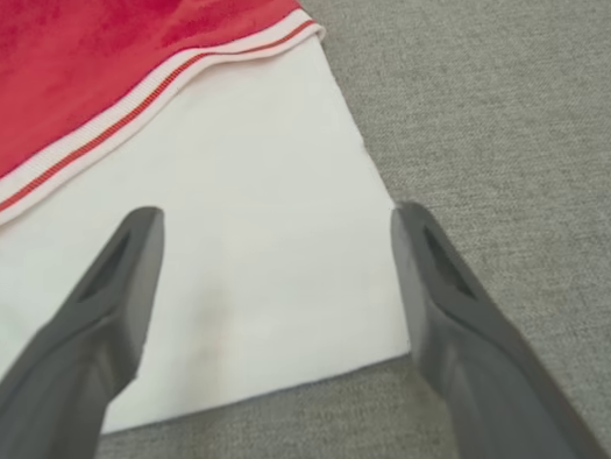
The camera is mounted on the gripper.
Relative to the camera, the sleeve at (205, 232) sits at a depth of 16.1 cm.
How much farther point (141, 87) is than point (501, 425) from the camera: 12.8 cm.
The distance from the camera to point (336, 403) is 12.7 cm.
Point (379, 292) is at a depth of 14.3 cm.
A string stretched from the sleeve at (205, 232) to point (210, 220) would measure 0.4 cm.
